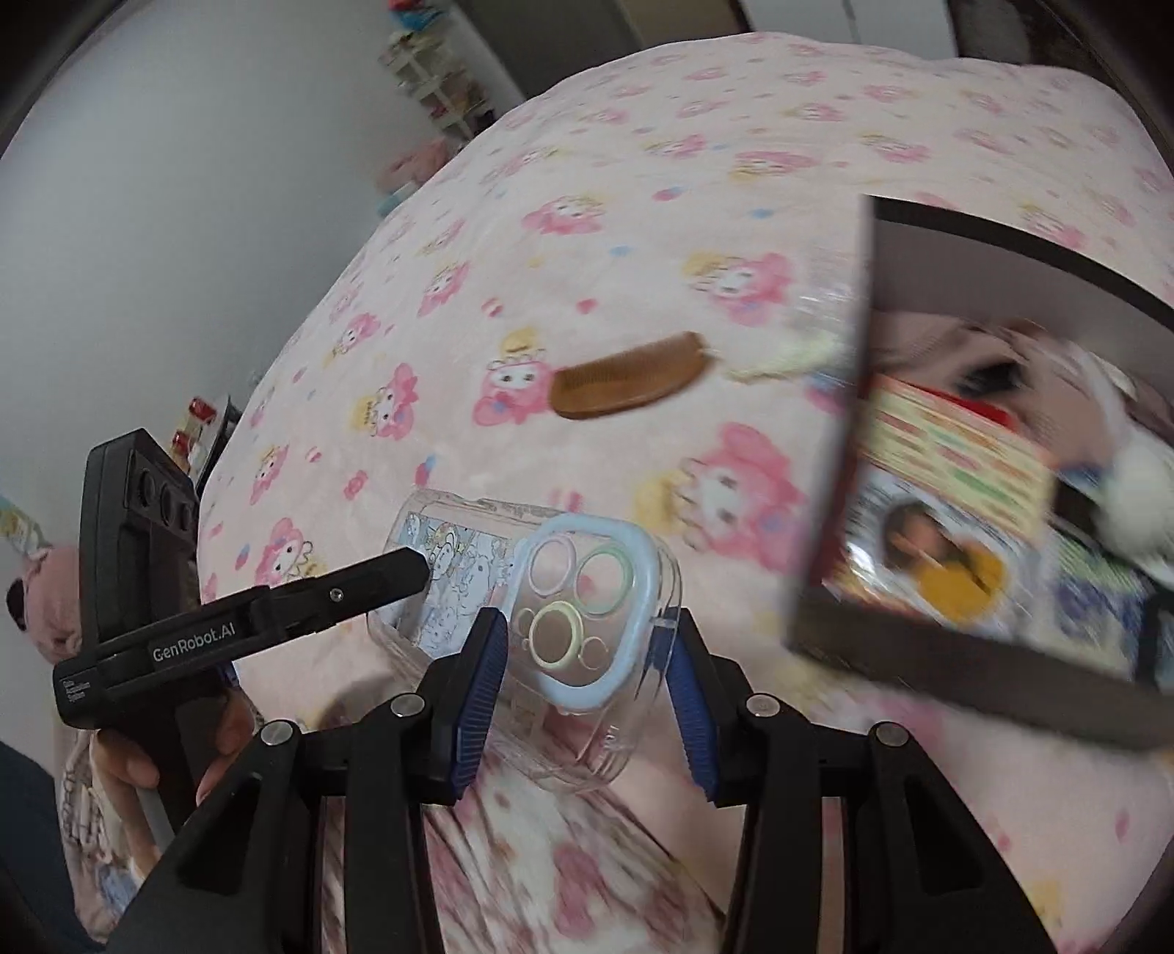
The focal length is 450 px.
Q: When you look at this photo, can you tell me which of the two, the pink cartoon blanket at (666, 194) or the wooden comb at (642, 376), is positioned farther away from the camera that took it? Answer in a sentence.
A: Of the pink cartoon blanket at (666, 194) and the wooden comb at (642, 376), the one with the larger depth is the pink cartoon blanket.
